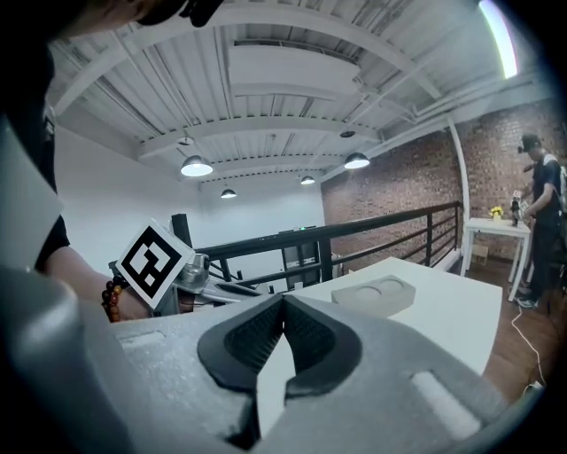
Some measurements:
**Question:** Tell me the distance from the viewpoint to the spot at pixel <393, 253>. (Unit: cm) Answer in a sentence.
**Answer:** Measured from the camera, the spot at pixel <393, 253> is 299.9 centimetres away.

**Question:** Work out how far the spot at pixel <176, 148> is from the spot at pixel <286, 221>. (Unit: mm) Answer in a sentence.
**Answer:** The spot at pixel <286, 221> lies at a distance from the spot at pixel <176, 148> of about 4585 millimetres.

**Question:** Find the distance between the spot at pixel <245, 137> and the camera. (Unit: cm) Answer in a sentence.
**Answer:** From the lens, the spot at pixel <245, 137> is about 264.7 centimetres away.

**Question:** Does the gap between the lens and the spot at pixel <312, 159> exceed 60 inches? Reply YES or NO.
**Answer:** YES

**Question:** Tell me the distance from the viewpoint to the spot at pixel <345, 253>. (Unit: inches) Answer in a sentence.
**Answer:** Looking through the camera, the spot at pixel <345, 253> is about 210.5 inches away.

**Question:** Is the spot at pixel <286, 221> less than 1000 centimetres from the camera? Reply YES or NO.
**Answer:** YES

